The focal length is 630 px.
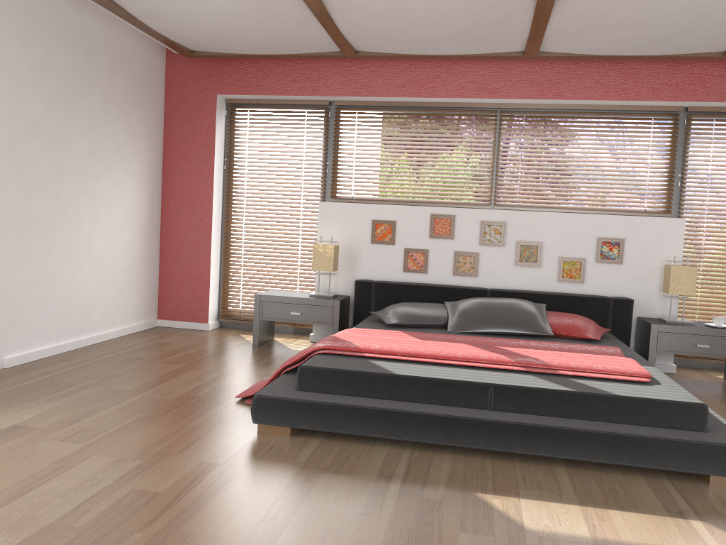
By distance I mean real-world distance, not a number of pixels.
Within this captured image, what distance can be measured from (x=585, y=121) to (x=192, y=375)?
3.67 meters

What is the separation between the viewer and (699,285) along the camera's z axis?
16.7 ft

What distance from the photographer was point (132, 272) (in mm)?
5302

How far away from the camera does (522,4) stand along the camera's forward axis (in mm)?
3758

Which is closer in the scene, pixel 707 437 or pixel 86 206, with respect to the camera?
pixel 707 437

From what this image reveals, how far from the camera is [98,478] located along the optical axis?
235 centimetres

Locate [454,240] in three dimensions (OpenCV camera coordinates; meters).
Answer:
(0.75, -0.26, 5.15)

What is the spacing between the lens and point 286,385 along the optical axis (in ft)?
10.3

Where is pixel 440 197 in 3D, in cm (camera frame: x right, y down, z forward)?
(67, -64, 542)

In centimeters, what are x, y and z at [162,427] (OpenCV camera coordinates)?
(-94, 73, 297)

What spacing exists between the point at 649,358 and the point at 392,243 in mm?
2127

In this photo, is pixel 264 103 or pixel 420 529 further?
pixel 264 103

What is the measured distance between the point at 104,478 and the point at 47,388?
56.0 inches

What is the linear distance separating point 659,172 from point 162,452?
4.34 m

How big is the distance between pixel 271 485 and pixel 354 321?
9.23 ft

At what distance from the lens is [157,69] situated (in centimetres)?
550

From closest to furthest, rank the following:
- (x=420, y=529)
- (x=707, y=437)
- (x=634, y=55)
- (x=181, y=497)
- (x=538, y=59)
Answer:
(x=420, y=529) < (x=181, y=497) < (x=707, y=437) < (x=634, y=55) < (x=538, y=59)

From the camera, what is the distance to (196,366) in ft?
13.9

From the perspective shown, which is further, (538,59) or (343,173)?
(343,173)

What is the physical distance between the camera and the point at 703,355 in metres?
4.43

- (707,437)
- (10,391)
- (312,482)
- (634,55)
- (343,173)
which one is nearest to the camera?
(312,482)

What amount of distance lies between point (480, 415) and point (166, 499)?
4.44ft

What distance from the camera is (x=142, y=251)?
5450 millimetres
